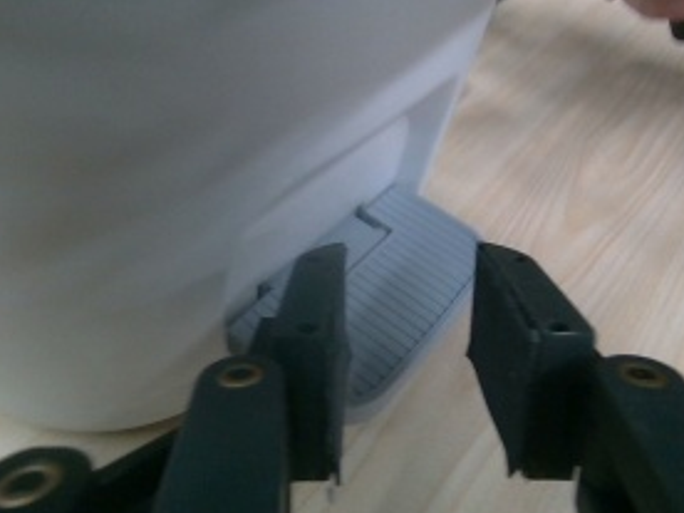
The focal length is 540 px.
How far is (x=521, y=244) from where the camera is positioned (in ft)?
0.639

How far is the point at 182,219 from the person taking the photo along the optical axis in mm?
87

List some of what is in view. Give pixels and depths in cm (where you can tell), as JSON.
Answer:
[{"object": "white bin", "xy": [120, 144]}, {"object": "grey ribbed pedal", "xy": [410, 293], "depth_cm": 12.5}]

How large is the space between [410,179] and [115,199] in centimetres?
10.0

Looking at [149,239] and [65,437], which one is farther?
[65,437]

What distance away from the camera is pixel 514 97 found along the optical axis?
253 millimetres

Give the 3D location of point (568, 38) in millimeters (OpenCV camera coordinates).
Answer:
(128, -123, 297)

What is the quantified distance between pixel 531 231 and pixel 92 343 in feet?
0.511

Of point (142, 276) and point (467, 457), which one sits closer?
point (142, 276)

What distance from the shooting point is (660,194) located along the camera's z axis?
223 mm

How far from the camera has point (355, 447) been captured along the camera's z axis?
14.1 centimetres

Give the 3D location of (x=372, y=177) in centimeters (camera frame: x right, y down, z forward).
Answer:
(0.8, -2.0, 13.6)

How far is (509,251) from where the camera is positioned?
0.325 feet

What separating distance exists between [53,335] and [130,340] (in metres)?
0.013

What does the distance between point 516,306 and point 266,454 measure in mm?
46

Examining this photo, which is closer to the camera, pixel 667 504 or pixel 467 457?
pixel 667 504

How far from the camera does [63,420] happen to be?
0.404 ft

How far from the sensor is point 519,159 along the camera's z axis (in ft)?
0.737
